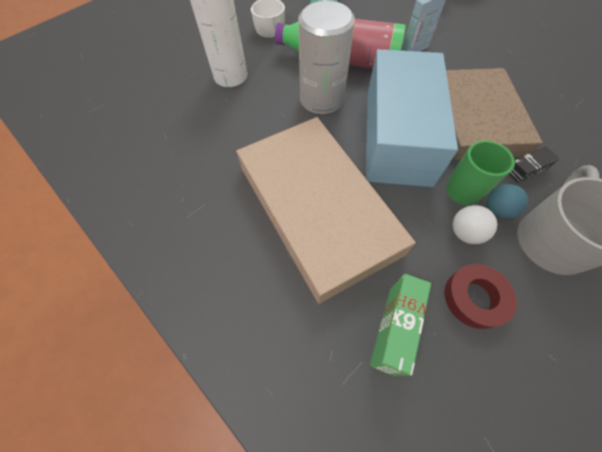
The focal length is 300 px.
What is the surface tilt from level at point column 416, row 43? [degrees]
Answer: 89
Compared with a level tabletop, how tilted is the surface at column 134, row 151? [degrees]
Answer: 0
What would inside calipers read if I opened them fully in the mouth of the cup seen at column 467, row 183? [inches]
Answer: 1.7
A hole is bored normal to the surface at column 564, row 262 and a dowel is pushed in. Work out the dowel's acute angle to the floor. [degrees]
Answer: 2
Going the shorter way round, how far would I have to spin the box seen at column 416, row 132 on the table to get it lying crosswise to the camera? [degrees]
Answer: 84
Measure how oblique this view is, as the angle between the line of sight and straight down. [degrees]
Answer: 27
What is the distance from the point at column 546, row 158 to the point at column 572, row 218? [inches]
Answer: 3.2
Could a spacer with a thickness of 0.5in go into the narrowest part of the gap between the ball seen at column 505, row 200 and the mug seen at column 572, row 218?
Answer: no
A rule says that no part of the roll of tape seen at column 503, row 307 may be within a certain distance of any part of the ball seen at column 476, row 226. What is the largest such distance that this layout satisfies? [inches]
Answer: 1.0
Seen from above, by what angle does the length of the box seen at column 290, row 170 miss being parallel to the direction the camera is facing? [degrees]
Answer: 27
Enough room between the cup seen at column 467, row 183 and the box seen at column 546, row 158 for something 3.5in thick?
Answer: no
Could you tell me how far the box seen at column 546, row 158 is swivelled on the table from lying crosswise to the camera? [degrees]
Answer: 26
